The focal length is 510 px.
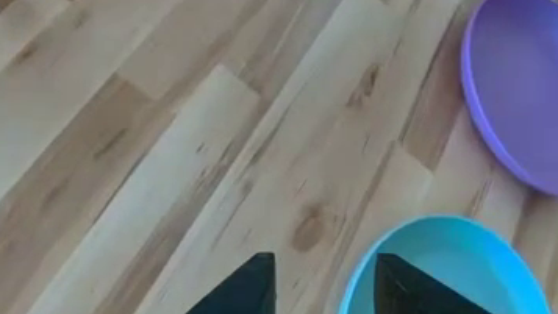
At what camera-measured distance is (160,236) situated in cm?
28.4

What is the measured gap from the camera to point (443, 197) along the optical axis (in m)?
0.383

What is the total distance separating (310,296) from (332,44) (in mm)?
185

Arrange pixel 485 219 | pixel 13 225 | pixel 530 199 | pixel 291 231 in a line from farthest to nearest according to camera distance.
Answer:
pixel 530 199 > pixel 485 219 > pixel 291 231 > pixel 13 225

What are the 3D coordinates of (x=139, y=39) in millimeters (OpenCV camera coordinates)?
(-85, -72, 317)

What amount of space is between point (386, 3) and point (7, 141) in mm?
300

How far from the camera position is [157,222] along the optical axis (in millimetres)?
286

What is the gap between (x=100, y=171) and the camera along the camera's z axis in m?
0.281

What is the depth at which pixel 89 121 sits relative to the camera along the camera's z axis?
11.33 inches

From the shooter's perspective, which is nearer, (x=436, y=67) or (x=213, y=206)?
(x=213, y=206)

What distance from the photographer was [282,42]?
1.187 feet

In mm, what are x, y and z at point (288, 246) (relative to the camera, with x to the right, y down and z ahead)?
(6, 56, 316)

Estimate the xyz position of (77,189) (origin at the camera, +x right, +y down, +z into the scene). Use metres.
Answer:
(-0.109, 0.018, 0.273)

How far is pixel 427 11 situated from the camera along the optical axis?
0.438 m

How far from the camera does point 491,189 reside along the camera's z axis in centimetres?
40.7

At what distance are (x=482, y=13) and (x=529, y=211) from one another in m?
0.175

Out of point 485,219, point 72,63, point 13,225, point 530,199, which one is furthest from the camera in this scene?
point 530,199

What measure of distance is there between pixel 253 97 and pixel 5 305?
0.616 ft

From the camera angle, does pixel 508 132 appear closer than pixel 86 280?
No

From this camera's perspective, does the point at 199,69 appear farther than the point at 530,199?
No

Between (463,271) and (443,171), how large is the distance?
0.078m

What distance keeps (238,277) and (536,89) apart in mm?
458

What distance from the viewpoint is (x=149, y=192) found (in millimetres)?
289
